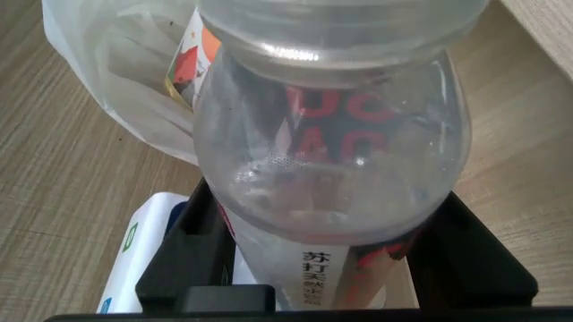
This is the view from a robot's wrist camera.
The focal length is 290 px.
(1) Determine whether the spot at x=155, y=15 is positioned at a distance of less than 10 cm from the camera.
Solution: No.
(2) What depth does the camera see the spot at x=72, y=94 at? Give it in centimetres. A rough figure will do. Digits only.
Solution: 23
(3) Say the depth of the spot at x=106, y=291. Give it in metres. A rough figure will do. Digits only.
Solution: 0.17
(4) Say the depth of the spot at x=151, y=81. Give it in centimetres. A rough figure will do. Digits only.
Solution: 26
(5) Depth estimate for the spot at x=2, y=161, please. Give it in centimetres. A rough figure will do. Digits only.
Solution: 19
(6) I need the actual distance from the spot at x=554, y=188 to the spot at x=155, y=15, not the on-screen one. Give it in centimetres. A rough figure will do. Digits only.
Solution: 43
